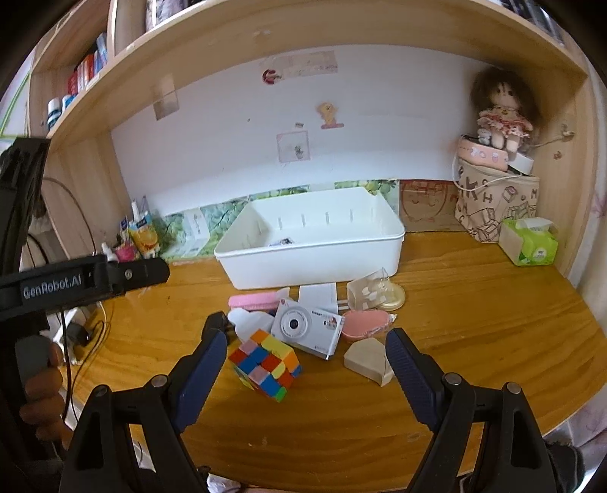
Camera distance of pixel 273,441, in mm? 198 mm.
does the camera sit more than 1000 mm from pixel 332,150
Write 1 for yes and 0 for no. 0
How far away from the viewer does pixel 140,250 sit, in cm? 56.7 cm.
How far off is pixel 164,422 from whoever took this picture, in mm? 49 mm.
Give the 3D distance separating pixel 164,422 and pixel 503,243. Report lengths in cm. 57.9 cm.
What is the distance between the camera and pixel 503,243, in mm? 373 mm.
